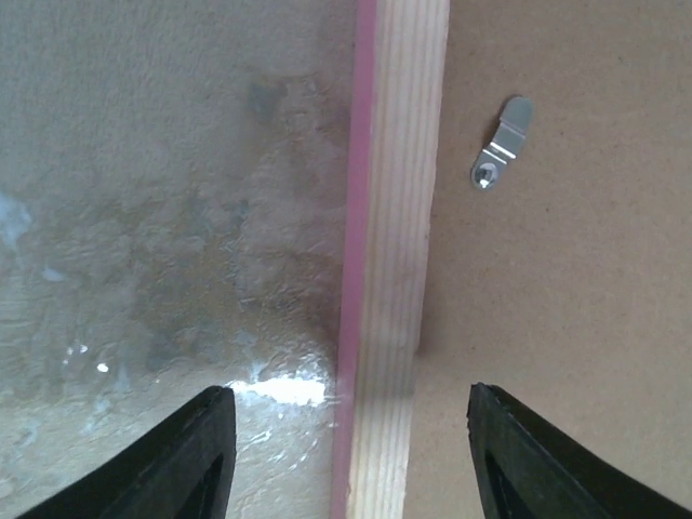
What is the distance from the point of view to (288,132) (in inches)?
4.00

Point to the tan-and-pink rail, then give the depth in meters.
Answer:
[394,270], 0.095 meters

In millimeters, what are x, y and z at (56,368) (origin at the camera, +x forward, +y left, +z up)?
(102, 71, -26)

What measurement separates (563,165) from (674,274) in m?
0.052

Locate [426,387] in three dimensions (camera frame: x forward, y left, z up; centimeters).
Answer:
(11.7, -2.2, -3.5)

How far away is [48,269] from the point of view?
0.097m

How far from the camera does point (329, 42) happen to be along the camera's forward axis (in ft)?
0.326

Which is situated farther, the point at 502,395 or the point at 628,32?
the point at 628,32

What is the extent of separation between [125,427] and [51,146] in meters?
0.071

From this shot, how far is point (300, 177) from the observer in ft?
0.343

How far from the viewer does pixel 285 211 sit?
0.346 feet

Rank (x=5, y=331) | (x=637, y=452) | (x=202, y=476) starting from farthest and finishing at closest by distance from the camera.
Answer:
(x=637, y=452) > (x=5, y=331) > (x=202, y=476)

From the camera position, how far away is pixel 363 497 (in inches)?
4.18

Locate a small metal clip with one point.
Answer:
(502, 143)

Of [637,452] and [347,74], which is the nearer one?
[347,74]

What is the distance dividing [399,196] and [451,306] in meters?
0.038

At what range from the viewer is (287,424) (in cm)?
11.8

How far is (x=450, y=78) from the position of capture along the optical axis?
0.100 meters

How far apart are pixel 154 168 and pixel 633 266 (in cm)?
13.2
